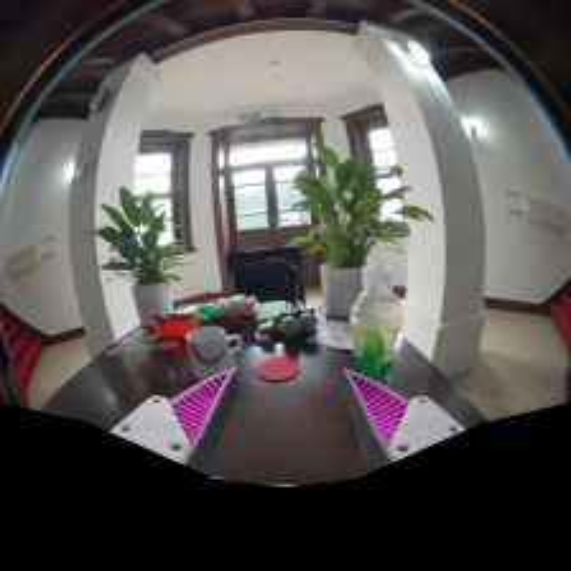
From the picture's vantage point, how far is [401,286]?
10.353 ft

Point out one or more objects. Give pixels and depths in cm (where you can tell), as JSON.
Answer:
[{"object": "small red coaster", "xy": [276, 370], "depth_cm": 45.5}, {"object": "dark round table", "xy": [268, 421], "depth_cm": 31.4}, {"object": "red stairs", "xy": [21, 353]}, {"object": "white cup", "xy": [210, 342], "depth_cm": 39.8}, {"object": "clear plastic bottle", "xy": [378, 327]}]

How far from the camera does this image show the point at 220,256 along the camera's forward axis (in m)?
3.596

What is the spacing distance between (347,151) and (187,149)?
106.15 inches

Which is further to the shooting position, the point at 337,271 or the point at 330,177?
the point at 330,177

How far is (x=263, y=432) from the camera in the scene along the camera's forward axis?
0.291 meters

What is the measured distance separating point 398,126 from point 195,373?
1625 millimetres

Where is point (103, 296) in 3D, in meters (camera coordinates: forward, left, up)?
(1.053, 1.178, -0.082)

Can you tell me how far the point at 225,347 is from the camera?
0.426 m

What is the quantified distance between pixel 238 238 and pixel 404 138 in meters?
3.262

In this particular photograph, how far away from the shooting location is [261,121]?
293.4cm

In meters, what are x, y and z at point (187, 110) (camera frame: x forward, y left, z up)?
(2.509, 1.645, 2.865)

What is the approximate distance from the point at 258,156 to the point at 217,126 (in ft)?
3.181

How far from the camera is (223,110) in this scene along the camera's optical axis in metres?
2.840

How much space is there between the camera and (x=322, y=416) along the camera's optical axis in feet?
1.036

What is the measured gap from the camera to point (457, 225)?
0.900m

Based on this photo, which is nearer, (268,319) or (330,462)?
(330,462)

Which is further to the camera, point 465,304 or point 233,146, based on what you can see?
point 233,146
